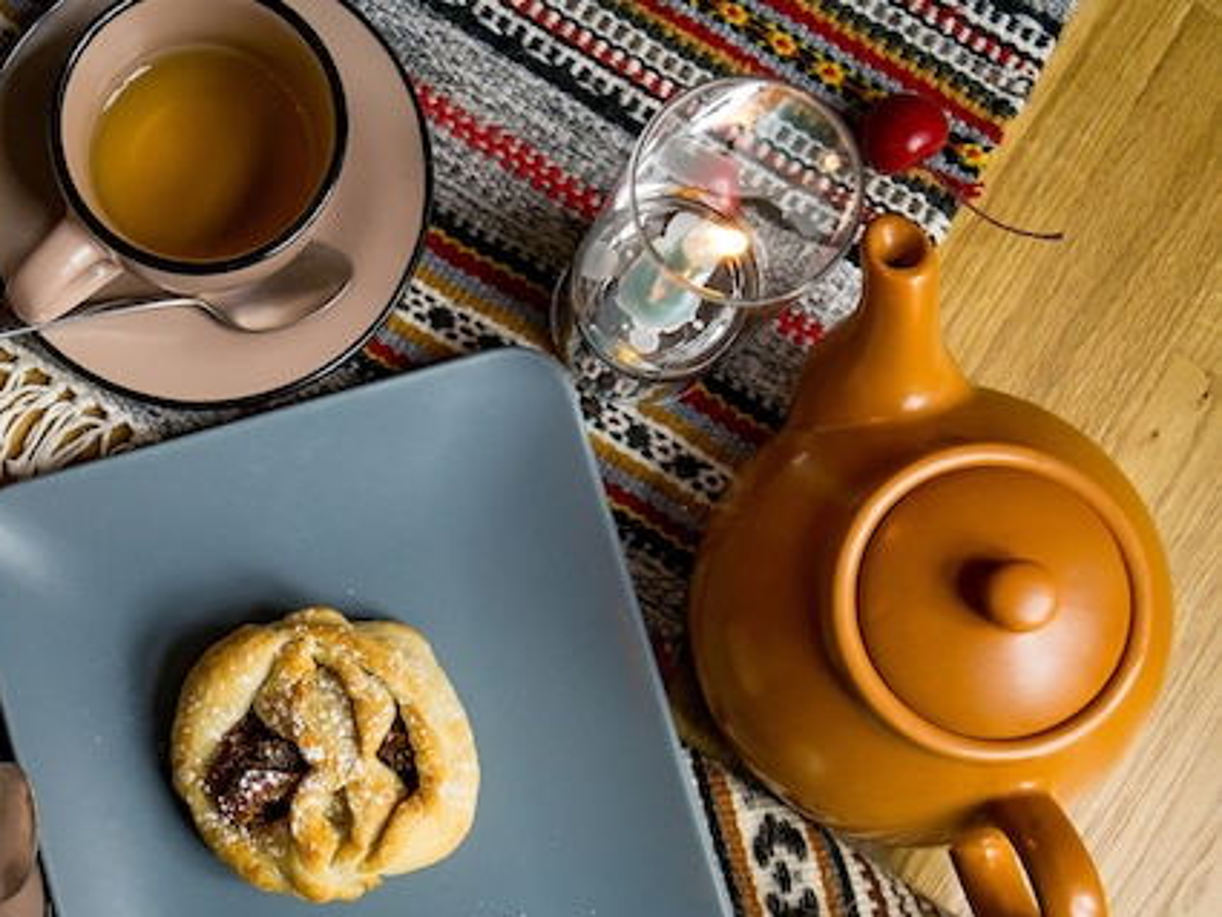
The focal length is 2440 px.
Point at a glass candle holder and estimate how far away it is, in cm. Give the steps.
Position in the image: (711, 231)
Opposite edges: (576, 369), (829, 107)
Span in pixels = sqrt((829 - 576)^2 + (369 - 107)^2) = 364 px
Physical span ≈ 11.6 cm
Distance = focal length * physical span / span in pixels = 2440 * 11.6 / 364 = 77.8 cm
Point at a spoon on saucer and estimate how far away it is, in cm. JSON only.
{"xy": [217, 306], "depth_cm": 74.5}
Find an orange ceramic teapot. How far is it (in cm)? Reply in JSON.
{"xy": [933, 613], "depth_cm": 65.2}
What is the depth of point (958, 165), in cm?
78.4
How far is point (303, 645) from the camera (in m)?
0.750
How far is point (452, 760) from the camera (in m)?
0.753
